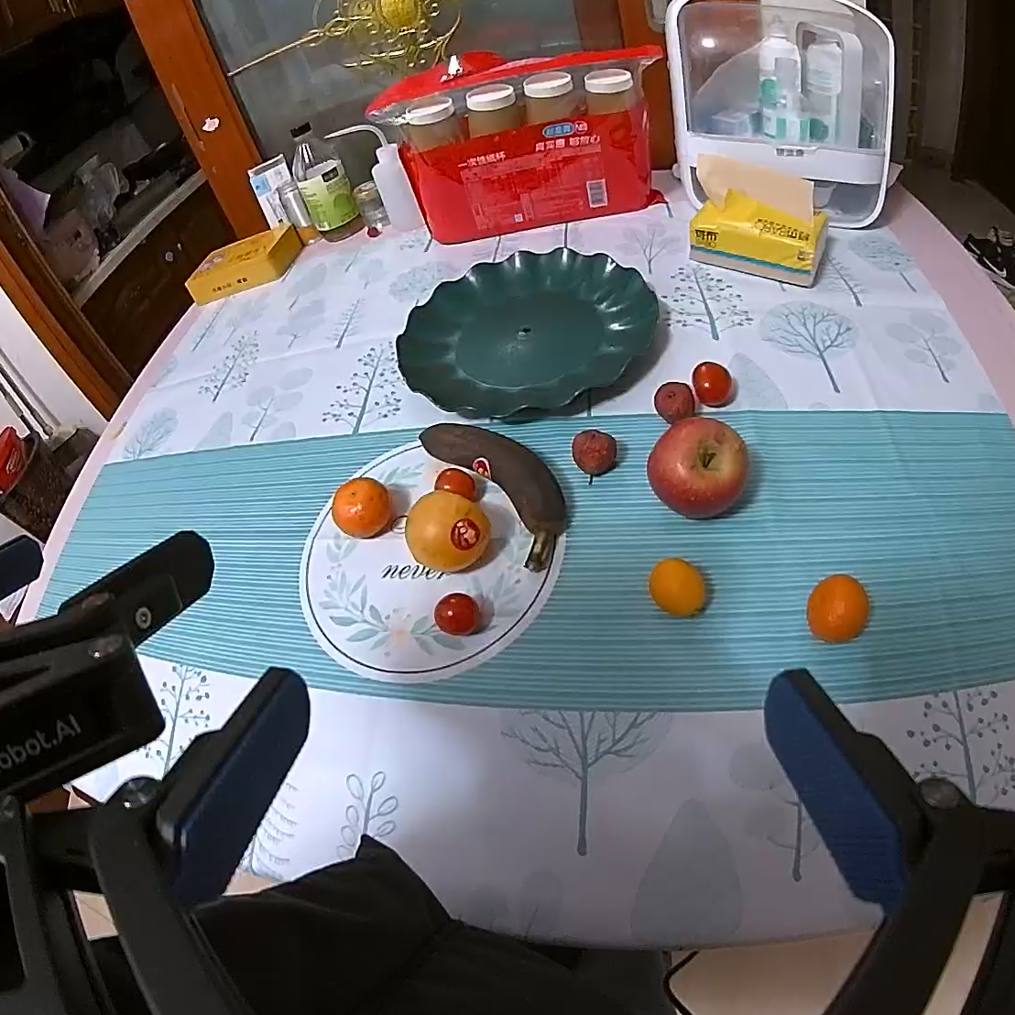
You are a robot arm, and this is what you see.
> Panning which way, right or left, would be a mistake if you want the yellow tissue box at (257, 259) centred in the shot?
Right.
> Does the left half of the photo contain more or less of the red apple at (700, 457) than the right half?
Less.
